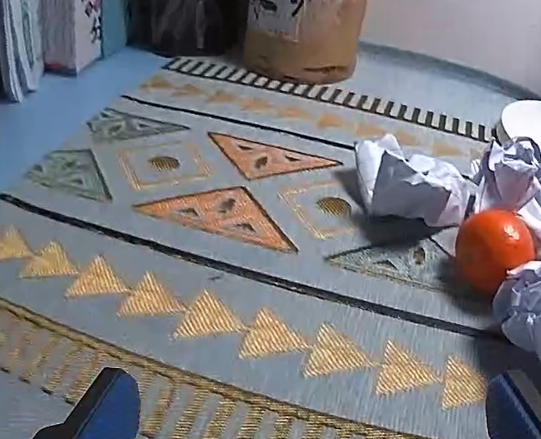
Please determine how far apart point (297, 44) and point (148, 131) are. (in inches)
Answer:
roughly 5.4 inches
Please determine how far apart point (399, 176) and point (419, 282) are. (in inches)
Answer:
roughly 2.0 inches
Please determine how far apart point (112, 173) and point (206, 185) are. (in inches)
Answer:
roughly 2.2 inches
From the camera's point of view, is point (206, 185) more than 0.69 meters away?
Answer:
no
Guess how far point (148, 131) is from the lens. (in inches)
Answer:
roughly 12.5 inches
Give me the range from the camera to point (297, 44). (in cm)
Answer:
roughly 37.2 centimeters
